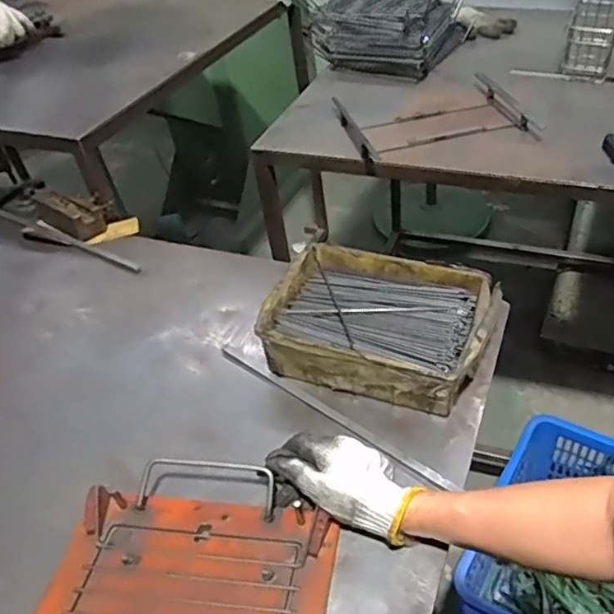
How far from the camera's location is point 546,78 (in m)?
1.054

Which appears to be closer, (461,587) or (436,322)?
(436,322)

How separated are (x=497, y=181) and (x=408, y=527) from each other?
0.533m

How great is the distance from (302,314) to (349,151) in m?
0.340

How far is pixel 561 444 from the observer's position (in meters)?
1.106

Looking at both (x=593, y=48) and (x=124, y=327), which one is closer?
(x=124, y=327)

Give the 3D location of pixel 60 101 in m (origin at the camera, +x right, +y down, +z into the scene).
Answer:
(-0.443, -0.374, 1.166)

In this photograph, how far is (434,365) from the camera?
0.634m

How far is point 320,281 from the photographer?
2.500 ft

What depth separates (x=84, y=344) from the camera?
79.5 centimetres

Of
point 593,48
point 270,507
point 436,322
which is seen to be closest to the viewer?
point 270,507

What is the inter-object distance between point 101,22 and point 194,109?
646mm

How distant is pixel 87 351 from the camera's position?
78.5cm

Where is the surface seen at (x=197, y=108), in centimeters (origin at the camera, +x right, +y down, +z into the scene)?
(-34.9, -64.7, 202.6)

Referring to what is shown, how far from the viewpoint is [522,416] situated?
151.6 centimetres

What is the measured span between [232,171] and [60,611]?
180.1 cm

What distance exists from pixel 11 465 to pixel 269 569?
0.295 metres

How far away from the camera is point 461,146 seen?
894 mm

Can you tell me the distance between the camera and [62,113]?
114.7 cm

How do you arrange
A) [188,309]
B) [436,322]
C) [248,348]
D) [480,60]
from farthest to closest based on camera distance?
1. [480,60]
2. [188,309]
3. [248,348]
4. [436,322]

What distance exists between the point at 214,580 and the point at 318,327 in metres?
0.282

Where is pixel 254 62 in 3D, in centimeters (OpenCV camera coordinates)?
(-15.6, -77.0, 194.1)

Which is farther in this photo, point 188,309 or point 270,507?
point 188,309
